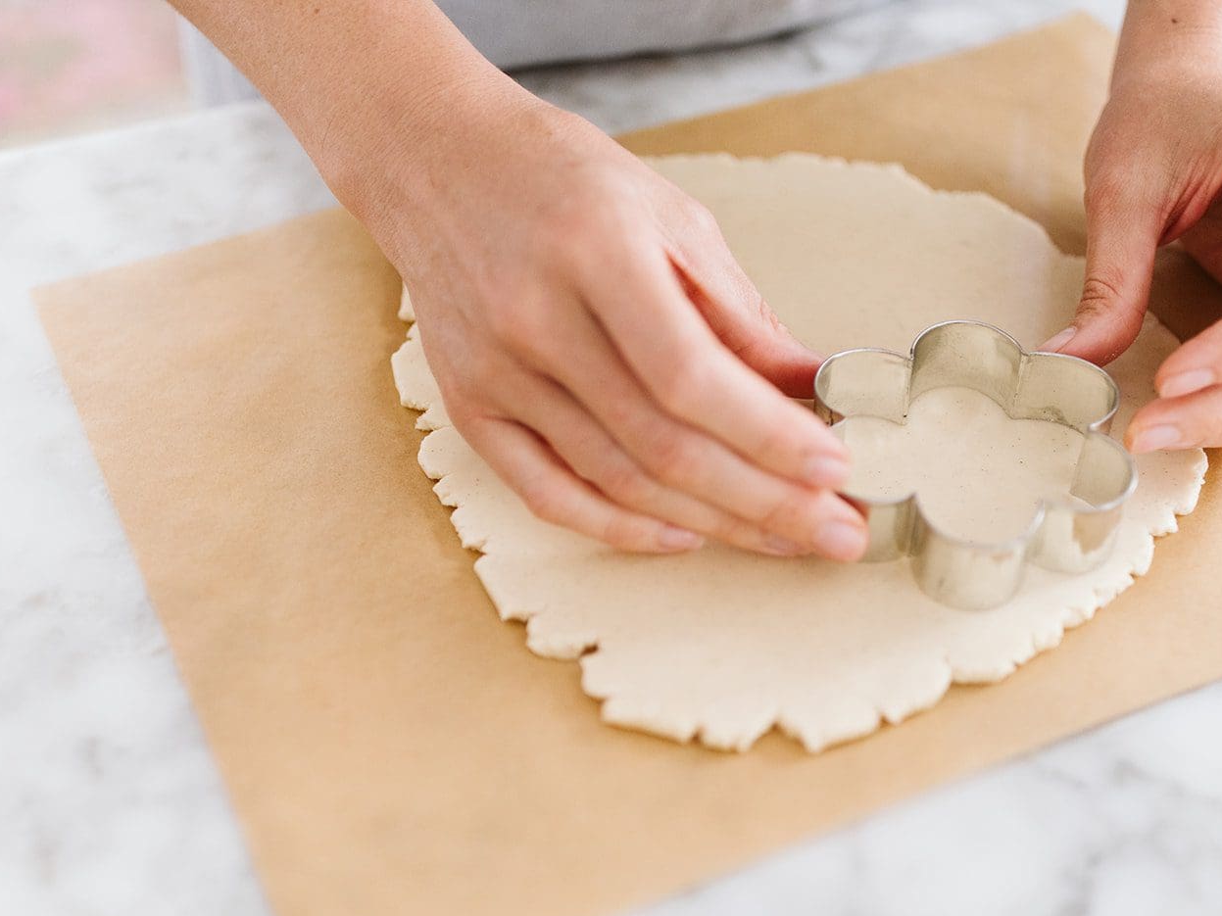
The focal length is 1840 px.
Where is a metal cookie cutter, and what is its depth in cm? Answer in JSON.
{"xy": [1021, 399], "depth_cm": 54.0}
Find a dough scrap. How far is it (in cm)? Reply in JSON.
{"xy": [806, 611], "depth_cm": 49.6}
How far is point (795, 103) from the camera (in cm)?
69.9
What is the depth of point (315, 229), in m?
0.626
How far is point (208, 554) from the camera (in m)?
0.519
